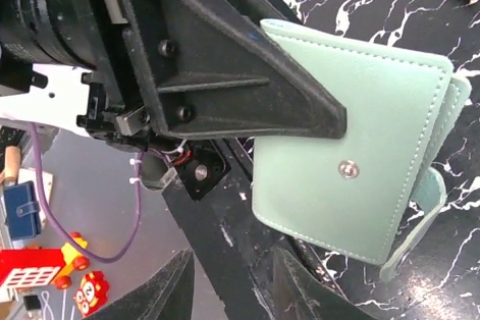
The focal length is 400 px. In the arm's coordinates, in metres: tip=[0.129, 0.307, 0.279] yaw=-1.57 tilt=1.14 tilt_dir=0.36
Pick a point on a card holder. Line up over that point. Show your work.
Card holder: pixel (339, 194)
Spot straight below the gripper: (415, 263)
Error right in the image ~ 0.022 m (measured in the arm's xy plane; from this camera angle, the point appears left of the landing spot)
Error up in the image ~ 0.029 m
Image right, in the arm's axes = (cos(yaw), sin(yaw)) = (cos(-1.57), sin(-1.57)) = (0.001, -1.000)
Image up, in the arm's axes = (-sin(yaw), cos(yaw)) = (1.000, 0.001)
Move = error right * image right + error up * image up = 0.022 * (0.001, -1.000) + 0.029 * (1.000, 0.001) = (0.029, -0.022) m
Goal = tip + move = (0.129, 0.307) + (0.029, -0.022) = (0.158, 0.285) m
Distance to move = sqrt(0.029**2 + (-0.022)**2) = 0.036 m
Lined up already (within 0.02 m)? 0.036 >= 0.02, so no
